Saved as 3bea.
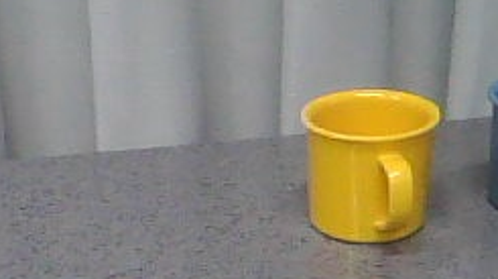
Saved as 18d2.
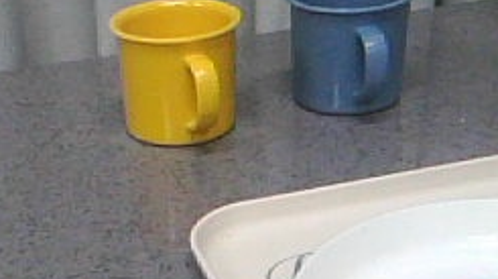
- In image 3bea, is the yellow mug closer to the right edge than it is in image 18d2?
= yes
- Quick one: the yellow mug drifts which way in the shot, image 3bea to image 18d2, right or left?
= left
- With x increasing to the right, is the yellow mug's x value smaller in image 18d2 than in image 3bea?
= yes
